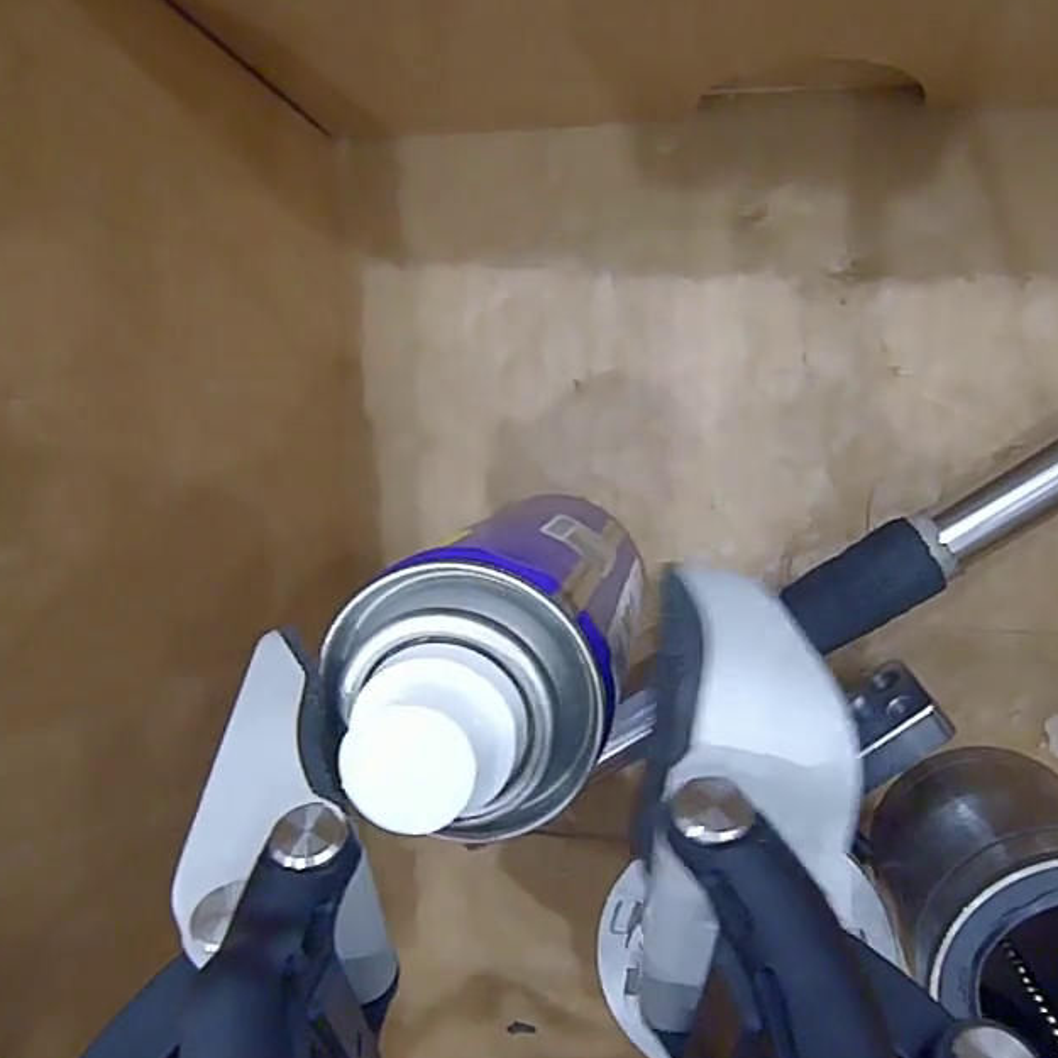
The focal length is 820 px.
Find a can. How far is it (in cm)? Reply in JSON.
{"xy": [473, 671], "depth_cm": 10.2}
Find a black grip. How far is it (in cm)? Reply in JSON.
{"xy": [879, 578], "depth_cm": 18.0}
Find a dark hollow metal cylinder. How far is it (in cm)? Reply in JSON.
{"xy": [962, 852], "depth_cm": 15.2}
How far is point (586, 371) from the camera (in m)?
0.193
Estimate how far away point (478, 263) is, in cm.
19.2
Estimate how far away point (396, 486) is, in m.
0.207
